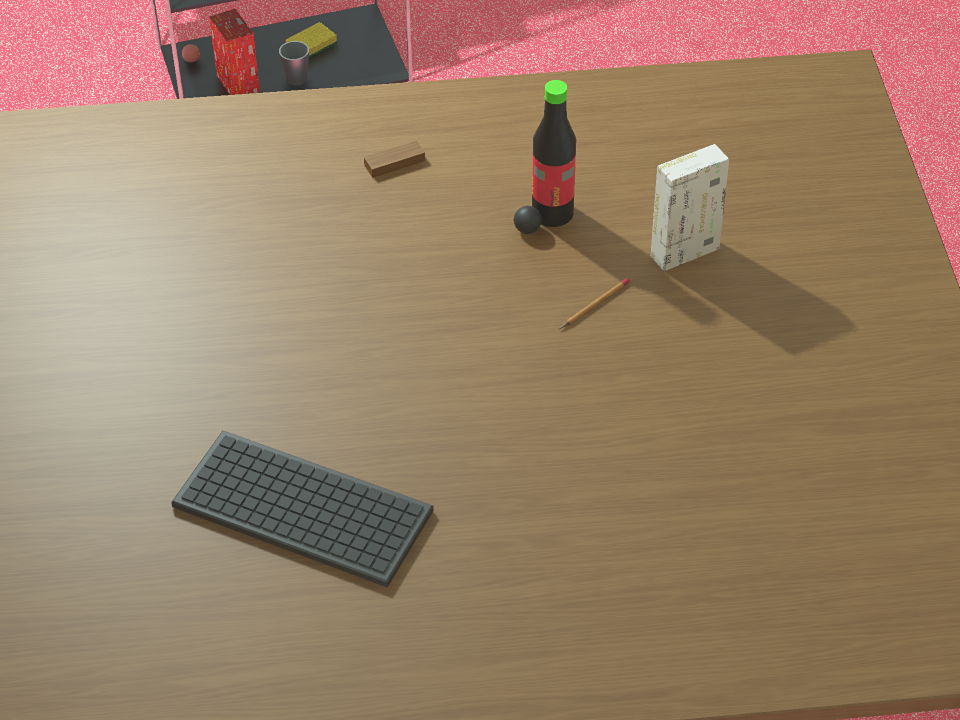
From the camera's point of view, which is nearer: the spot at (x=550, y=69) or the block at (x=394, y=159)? The block at (x=394, y=159).
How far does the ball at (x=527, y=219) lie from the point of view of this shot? 283 cm.
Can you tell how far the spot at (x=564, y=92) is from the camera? 271 cm.
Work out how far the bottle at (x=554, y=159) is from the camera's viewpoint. 277 cm.
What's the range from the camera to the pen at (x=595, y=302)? 275 cm.
